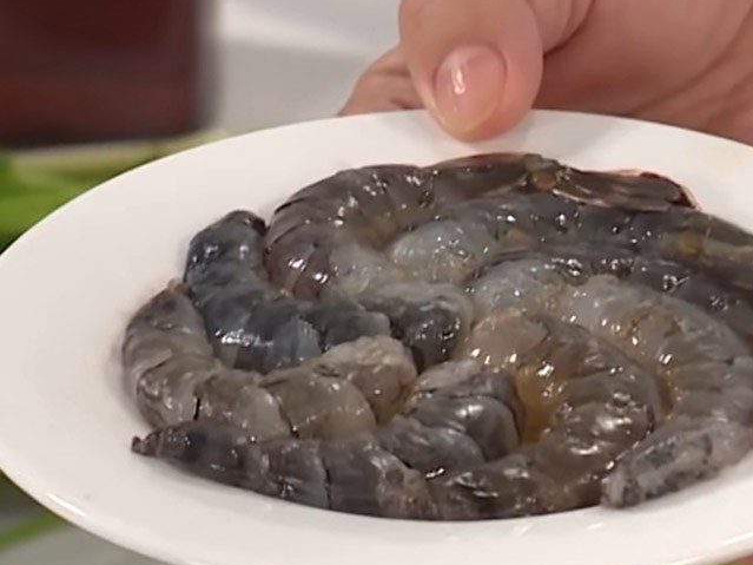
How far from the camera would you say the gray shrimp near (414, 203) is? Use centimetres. approximately 44.2 cm
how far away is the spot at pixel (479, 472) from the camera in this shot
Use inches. approximately 14.8 in
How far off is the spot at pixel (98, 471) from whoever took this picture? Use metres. approximately 0.373 m
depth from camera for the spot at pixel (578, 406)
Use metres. approximately 0.391 m
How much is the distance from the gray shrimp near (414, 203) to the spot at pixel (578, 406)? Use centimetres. approximately 7.0 cm
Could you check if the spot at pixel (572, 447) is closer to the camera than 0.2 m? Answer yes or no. no
